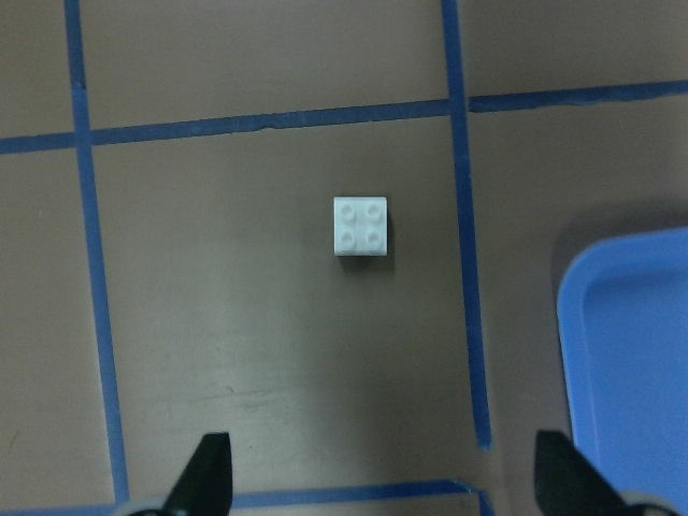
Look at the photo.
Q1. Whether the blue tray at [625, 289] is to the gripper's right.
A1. yes

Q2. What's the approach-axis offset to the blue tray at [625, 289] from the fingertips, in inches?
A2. 6.1 inches

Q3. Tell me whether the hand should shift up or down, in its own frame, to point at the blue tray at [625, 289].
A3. up

